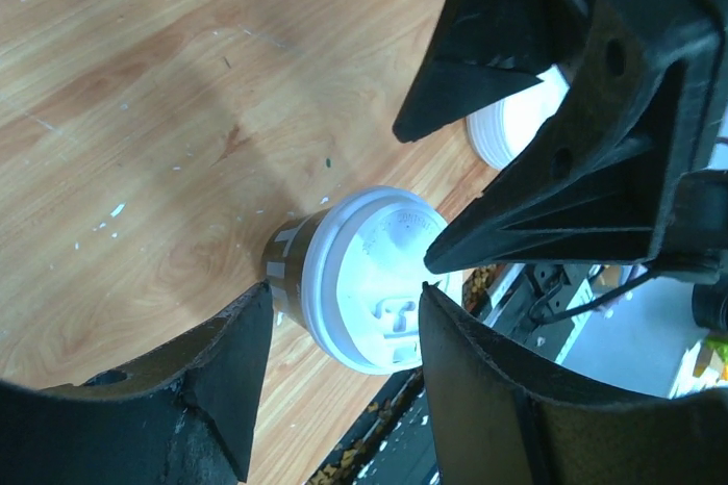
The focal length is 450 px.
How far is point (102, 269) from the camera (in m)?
0.232
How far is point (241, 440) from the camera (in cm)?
10.2
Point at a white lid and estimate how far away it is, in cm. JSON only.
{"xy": [365, 274], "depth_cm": 19.2}
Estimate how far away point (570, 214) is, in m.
0.151
